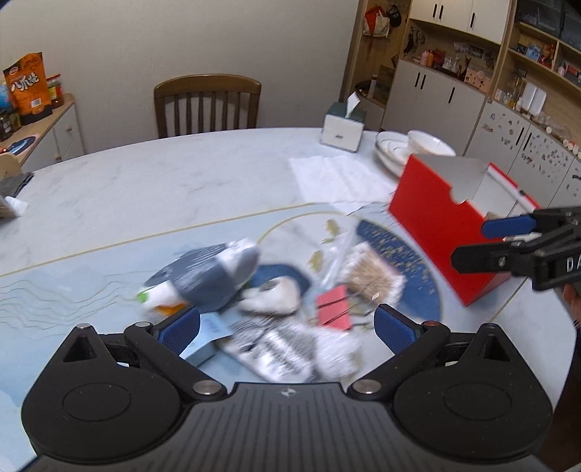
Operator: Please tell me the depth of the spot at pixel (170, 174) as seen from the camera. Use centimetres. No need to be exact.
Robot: 42 centimetres
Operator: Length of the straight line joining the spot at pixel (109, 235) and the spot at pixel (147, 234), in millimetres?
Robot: 57 millimetres
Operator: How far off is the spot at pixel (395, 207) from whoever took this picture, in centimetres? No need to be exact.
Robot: 41 centimetres
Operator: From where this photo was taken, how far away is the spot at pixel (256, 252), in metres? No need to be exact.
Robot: 0.23 metres
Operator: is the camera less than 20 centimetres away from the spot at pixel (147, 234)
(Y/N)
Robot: N
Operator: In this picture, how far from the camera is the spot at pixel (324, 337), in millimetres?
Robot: 222 millimetres
